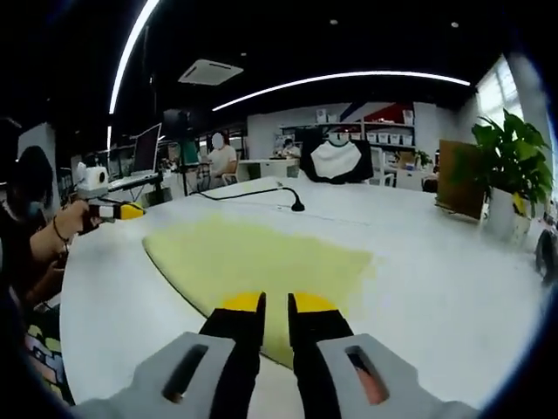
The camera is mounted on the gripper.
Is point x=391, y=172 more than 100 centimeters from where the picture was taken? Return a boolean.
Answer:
True
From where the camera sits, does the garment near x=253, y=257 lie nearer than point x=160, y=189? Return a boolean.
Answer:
True
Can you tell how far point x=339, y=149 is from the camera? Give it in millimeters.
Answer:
1053
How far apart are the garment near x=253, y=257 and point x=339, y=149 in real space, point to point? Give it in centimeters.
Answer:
98.8
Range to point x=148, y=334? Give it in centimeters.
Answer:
12.3
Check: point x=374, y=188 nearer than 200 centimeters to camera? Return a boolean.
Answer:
True
